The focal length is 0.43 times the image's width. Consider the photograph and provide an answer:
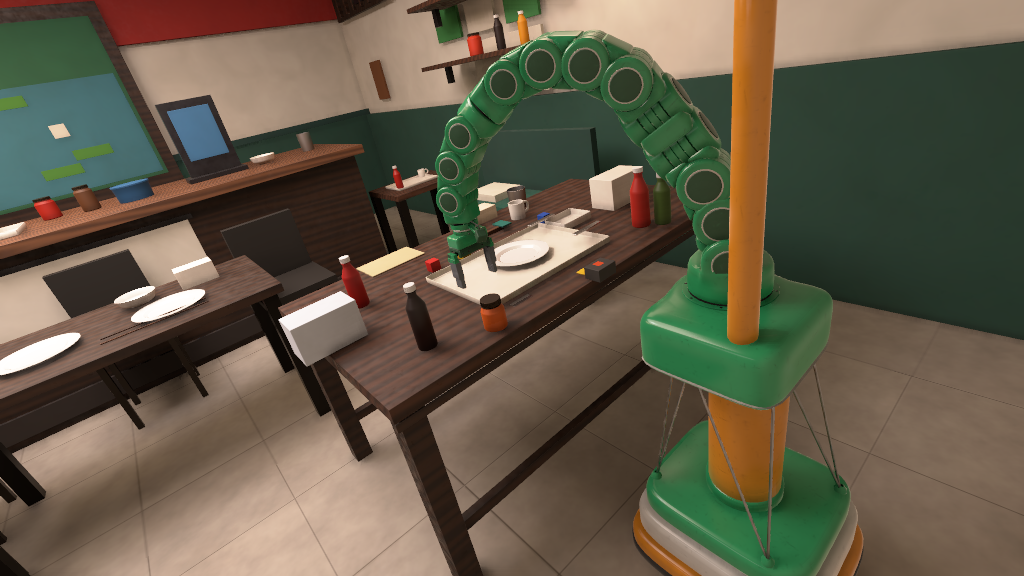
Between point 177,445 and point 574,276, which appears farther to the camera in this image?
point 177,445

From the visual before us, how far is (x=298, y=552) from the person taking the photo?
1.636m

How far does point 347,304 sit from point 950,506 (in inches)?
72.97

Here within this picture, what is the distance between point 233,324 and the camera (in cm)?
308.1

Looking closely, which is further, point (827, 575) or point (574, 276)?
point (574, 276)

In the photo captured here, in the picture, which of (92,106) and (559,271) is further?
(92,106)

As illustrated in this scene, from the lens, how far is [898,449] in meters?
1.552

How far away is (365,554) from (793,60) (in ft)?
8.789

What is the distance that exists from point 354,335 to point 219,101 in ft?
14.446

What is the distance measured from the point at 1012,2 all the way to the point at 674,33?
1.265 m

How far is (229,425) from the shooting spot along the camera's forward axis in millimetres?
2385

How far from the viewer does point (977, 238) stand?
185.0cm

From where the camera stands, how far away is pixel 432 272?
67.40 inches

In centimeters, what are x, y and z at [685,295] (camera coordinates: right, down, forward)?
(37.8, 1.6, 100.7)

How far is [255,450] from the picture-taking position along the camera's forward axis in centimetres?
217.1

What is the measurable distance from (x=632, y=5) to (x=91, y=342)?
9.838ft

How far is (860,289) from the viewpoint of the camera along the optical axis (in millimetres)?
2249

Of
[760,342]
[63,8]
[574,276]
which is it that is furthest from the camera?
[63,8]

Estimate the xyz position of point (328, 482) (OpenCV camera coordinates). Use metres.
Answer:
(-0.755, 0.801, 1.905)

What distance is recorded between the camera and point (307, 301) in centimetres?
169.7

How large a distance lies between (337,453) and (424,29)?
3.538 meters

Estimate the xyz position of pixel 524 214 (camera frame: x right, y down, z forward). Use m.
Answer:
(0.056, -0.329, 2.069)

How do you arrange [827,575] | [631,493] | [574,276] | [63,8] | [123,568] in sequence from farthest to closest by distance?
1. [63,8]
2. [123,568]
3. [631,493]
4. [574,276]
5. [827,575]
